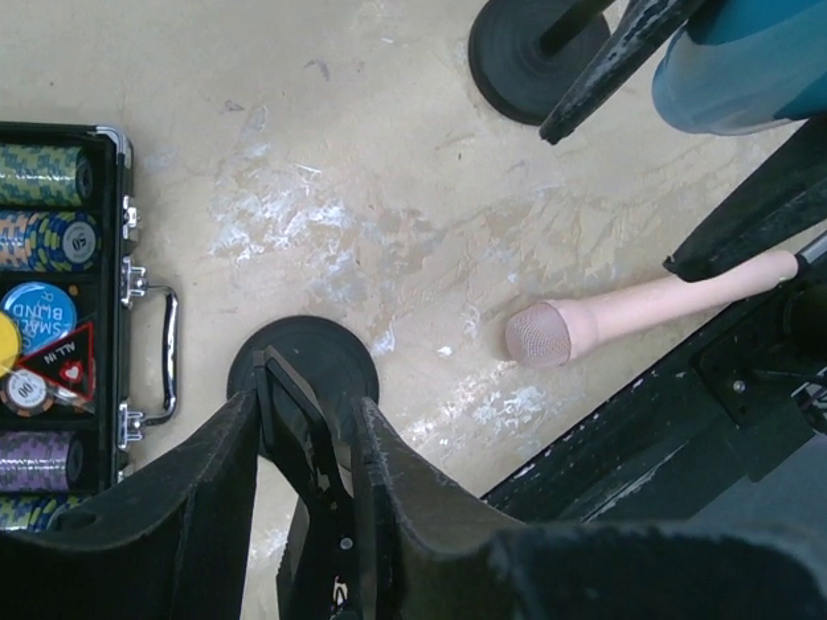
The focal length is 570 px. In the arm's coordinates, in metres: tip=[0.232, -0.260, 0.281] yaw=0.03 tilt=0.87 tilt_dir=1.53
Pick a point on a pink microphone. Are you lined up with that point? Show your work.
Pink microphone: at (563, 328)
Where the gripper would land, going straight down: (305, 400)
Gap right in the image ≈ 0.187 m
Gap up in the image ≈ 0.016 m
Image right, in the arm's axes = (cos(yaw), sin(yaw)) = (cos(0.03), sin(0.03)) = (1.000, 0.030)
Image up, in the arm's axes = (-sin(yaw), cos(yaw)) = (-0.030, 1.000)
Move = gap right × image right + gap up × image up = 0.187 × (1.000, 0.030) + 0.016 × (-0.030, 1.000) = (0.187, 0.022) m
Target = tip + move = (0.232, -0.260) + (0.187, 0.022) = (0.419, -0.238) m
Distance to move = √(0.187² + 0.022²) = 0.188 m
Lined up (within 0.02 m)? 0.188 ≥ 0.02, so no
